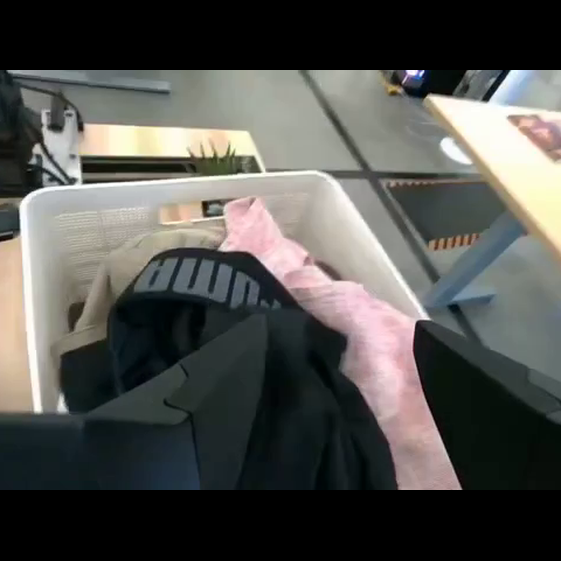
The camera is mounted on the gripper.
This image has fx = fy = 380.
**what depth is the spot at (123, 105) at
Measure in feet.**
approx. 6.3 feet

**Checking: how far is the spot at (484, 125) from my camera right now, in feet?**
approx. 3.4 feet

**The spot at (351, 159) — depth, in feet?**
approx. 7.2 feet

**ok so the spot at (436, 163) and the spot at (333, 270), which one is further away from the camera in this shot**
the spot at (436, 163)

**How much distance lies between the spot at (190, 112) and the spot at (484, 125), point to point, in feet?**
approx. 5.0 feet

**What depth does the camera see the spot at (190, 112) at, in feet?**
approx. 6.7 feet

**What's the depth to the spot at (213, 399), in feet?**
approx. 0.2 feet

